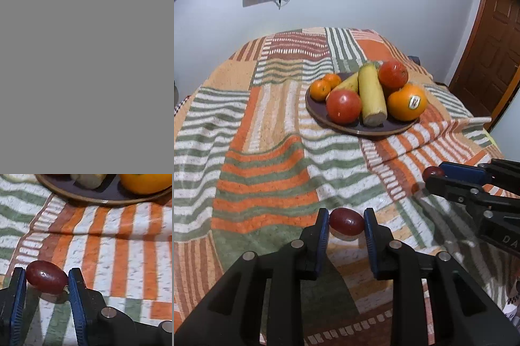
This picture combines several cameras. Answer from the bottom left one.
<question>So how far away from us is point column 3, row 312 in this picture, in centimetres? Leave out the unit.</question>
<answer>7.9</answer>
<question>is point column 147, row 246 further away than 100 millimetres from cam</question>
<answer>Yes.</answer>
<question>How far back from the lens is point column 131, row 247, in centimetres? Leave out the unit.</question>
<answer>16.1</answer>
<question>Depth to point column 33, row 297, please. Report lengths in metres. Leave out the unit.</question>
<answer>0.139</answer>
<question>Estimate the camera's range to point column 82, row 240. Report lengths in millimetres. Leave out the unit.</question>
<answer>163</answer>
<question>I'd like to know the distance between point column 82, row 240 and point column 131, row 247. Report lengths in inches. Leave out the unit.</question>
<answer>1.6</answer>
